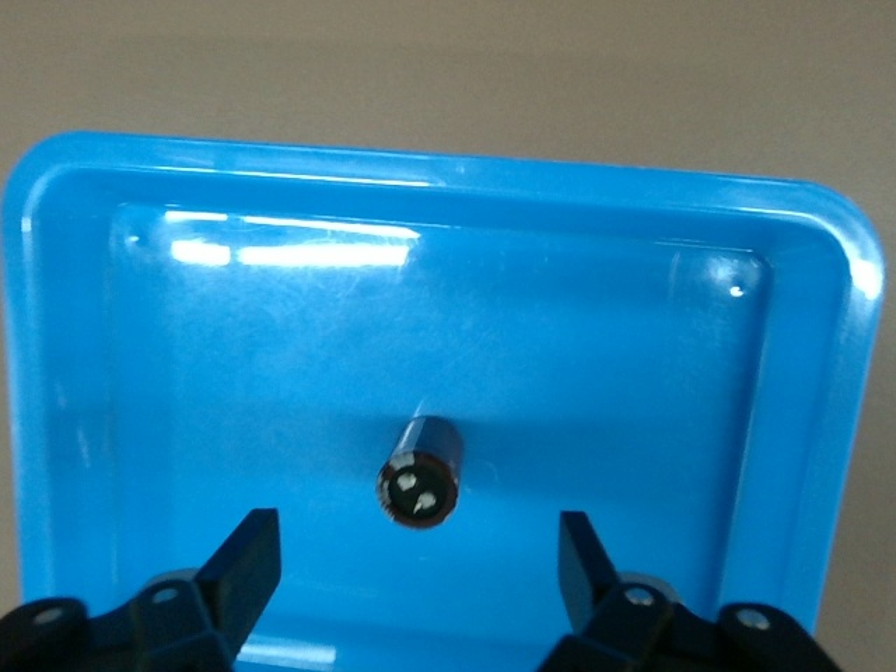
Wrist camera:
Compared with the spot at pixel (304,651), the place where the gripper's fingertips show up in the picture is higher.
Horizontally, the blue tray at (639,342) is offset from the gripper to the right.
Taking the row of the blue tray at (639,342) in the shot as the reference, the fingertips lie below it.
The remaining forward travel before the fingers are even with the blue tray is 2.8 inches.
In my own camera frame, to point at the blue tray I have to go up.
